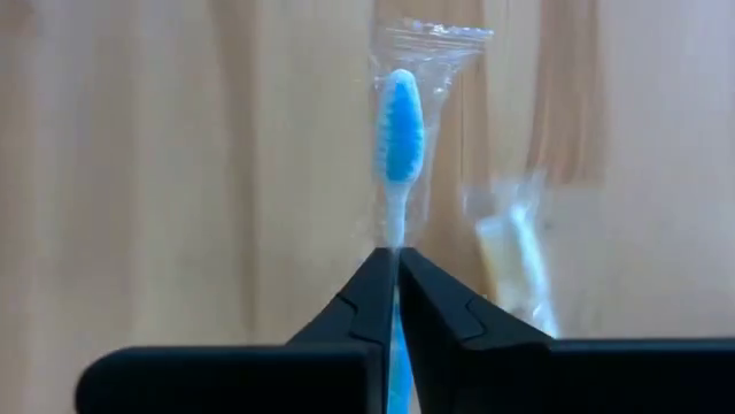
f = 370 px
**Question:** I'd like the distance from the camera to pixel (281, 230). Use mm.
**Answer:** 133 millimeters

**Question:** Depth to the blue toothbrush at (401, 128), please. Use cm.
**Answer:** 12 centimeters

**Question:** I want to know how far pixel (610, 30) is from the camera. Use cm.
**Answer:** 13 centimeters

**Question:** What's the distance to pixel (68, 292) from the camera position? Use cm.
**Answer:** 13 centimeters

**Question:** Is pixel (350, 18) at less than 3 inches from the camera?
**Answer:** no

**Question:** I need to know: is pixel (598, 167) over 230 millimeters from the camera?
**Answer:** no

